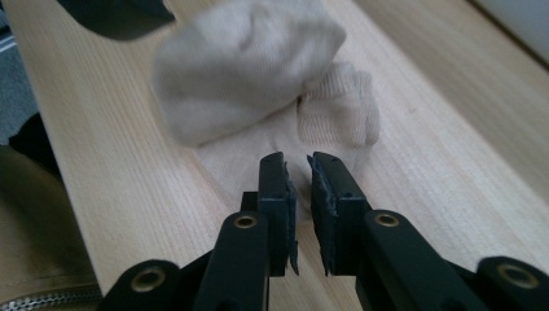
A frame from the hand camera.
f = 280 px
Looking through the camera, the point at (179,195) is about 12.9cm away.
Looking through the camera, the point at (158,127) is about 14.1cm away.
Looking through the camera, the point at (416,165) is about 12.2cm away.
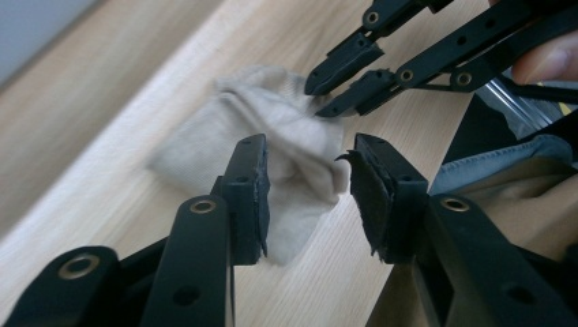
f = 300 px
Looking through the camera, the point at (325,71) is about 15.0cm away.
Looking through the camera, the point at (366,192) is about 9.6cm away.
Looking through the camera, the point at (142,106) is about 15.3cm away.
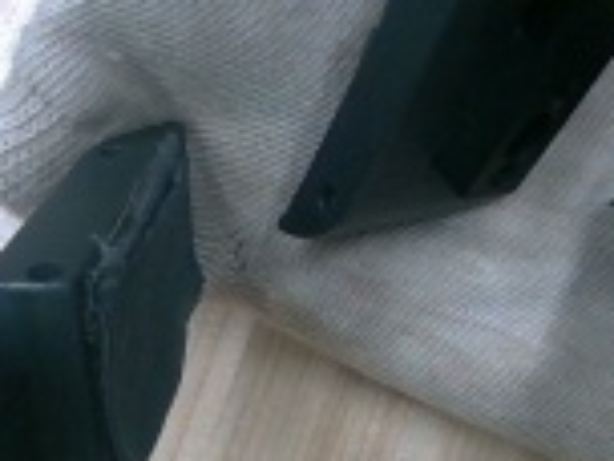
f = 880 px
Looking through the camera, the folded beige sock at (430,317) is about 11.2cm away.
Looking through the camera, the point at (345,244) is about 11.3cm away.
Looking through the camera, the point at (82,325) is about 7.2cm away.
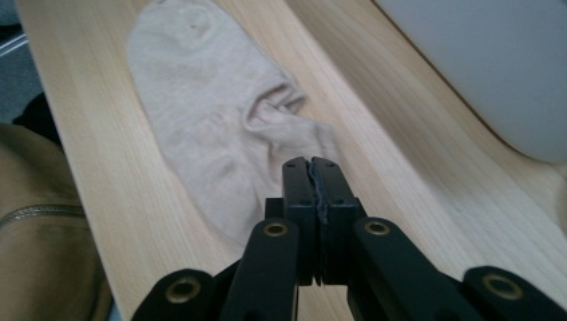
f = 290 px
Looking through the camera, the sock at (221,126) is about 17.7cm away.
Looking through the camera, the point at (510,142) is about 14.6cm away.
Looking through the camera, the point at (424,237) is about 14.6cm away.
